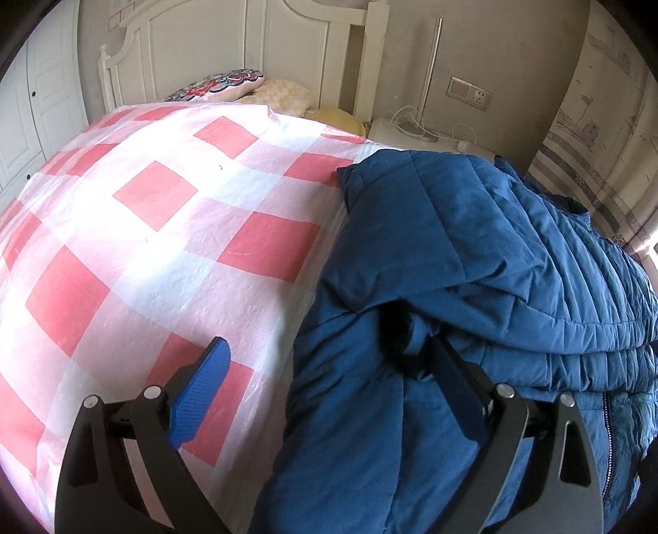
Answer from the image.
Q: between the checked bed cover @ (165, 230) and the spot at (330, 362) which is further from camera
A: The checked bed cover @ (165, 230) is the farther one.
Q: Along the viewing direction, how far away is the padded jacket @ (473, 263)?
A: It's about 10 cm away.
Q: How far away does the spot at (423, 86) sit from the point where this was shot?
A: About 69 cm.
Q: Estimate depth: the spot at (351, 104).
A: About 80 cm.
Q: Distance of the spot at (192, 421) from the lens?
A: The spot at (192, 421) sits about 7 cm away.
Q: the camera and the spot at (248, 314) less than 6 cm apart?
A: No.
